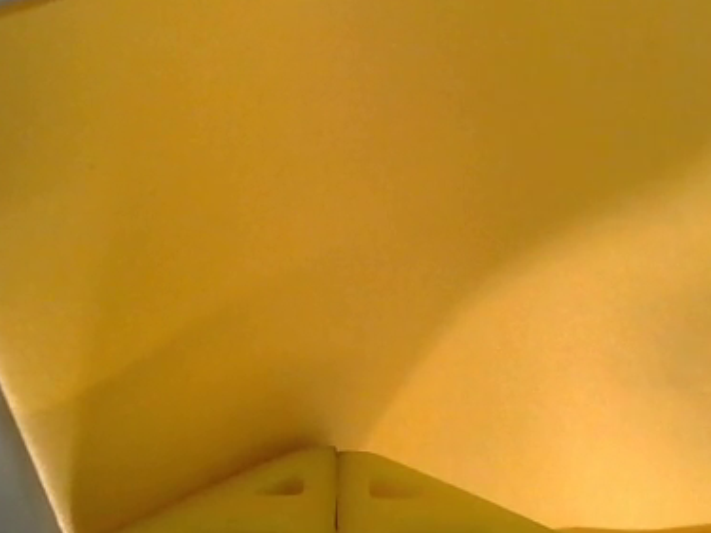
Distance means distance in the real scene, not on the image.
How far would I have to move to get from the spot at <598, 505> to the spot at <596, 344> in a straight line? Approx. 30 millimeters.
Are the camera and the spot at <638, 139> more than 70 millimeters apart? Yes.
What's the camera's distance to the spot at <419, 338>? Approx. 91 millimeters.
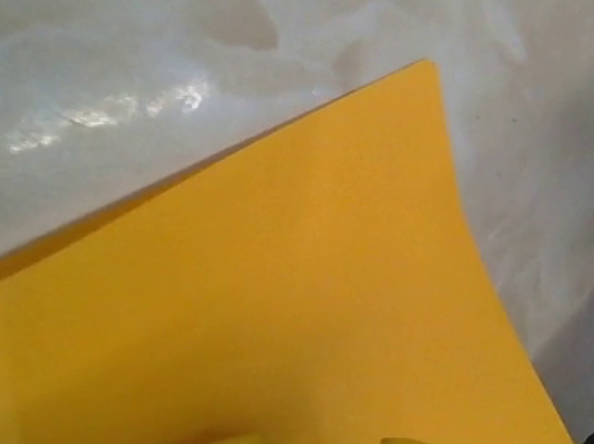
How far would I have to move to get from the spot at <168, 44> to the spot at <431, 85> in a straight line? Approx. 54 millimeters.
Are the camera and the spot at <88, 229> more than 44 millimeters apart? Yes.
What's the camera's distance to the spot at <379, 57>? Approx. 104 millimeters.
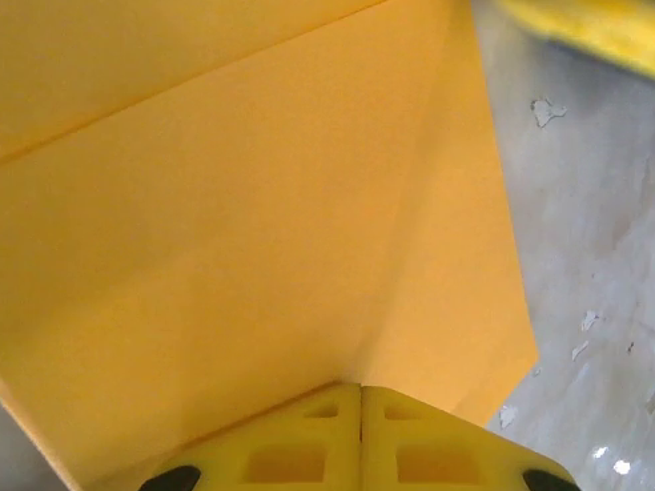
How far would I have to move to get from the spot at <341, 37> to the spot at <599, 0> in a straight line? Approx. 42 millimeters.
Are the camera and the spot at <44, 397> more than 40 millimeters apart? Yes.
What's the camera's distance to the spot at <127, 76>? Approx. 61 millimeters.
